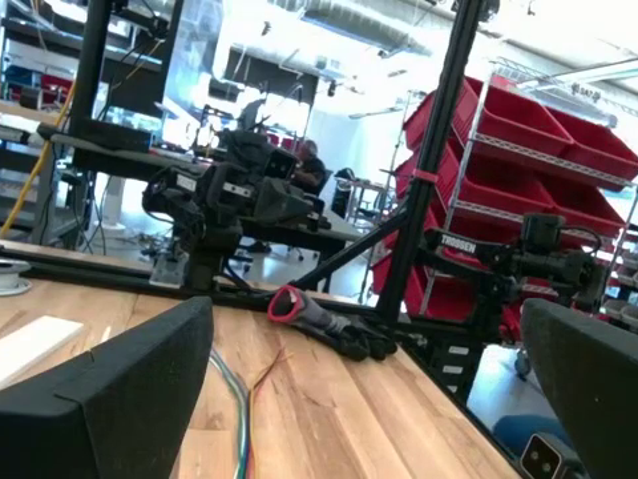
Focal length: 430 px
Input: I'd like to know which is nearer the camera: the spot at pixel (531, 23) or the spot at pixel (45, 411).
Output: The spot at pixel (45, 411)
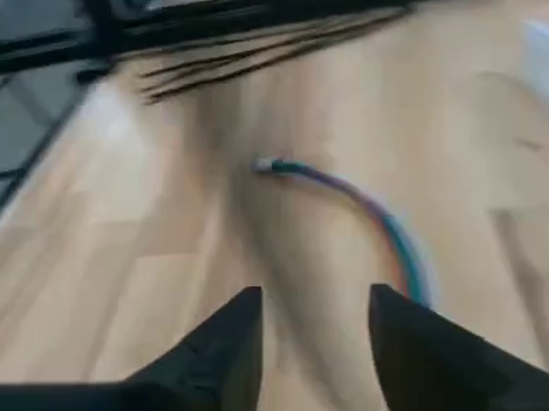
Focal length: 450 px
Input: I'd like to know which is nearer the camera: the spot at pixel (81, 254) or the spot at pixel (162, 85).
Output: The spot at pixel (81, 254)
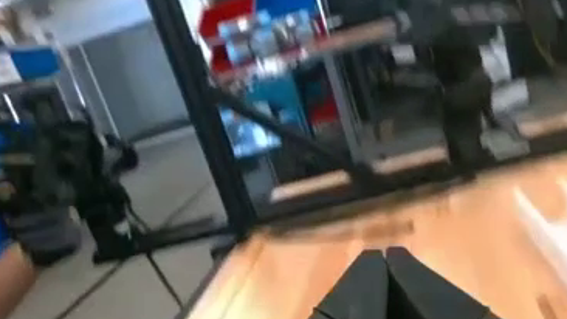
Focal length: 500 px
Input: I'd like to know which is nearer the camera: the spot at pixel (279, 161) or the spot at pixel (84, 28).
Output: The spot at pixel (279, 161)
